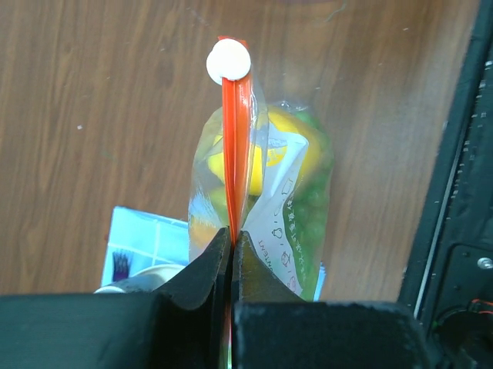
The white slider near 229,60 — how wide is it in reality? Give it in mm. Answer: 17 millimetres
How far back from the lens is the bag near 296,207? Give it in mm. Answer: 192 millimetres
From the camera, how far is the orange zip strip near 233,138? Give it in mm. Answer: 120 millimetres
